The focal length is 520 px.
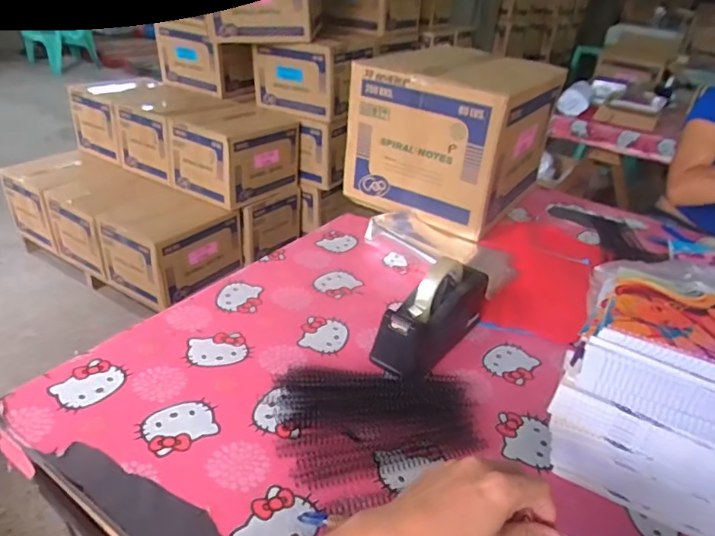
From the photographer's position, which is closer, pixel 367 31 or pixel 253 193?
pixel 253 193

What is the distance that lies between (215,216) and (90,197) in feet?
2.057

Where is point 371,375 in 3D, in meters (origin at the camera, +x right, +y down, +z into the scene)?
(0.019, 0.145, 0.707)

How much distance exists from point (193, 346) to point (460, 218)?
1.979 feet

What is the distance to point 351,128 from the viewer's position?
3.841 ft

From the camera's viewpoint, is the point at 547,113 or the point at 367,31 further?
the point at 367,31

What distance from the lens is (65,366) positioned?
0.695 m

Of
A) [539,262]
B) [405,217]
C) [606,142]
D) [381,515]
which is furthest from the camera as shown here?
[606,142]

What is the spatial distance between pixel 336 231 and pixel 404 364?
0.457 metres

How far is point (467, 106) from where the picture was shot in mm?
1003

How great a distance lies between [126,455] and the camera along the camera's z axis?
1.912 feet

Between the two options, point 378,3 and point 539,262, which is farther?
point 378,3

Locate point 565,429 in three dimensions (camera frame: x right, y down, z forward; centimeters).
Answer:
(23.0, 17.8, 57.6)

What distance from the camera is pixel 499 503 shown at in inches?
13.31

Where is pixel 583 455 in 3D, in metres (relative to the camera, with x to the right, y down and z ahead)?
(0.253, 0.210, 0.581)

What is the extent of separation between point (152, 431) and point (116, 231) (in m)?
1.658

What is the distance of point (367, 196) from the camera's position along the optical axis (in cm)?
120.8

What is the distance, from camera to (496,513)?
1.101ft

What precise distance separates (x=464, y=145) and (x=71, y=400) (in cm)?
78.4

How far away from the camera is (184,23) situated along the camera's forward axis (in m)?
2.522

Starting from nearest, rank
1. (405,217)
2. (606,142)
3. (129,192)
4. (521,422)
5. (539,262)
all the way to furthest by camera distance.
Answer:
1. (521,422)
2. (539,262)
3. (405,217)
4. (606,142)
5. (129,192)

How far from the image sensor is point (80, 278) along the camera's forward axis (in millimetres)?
2484

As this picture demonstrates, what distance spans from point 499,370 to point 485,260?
362 mm
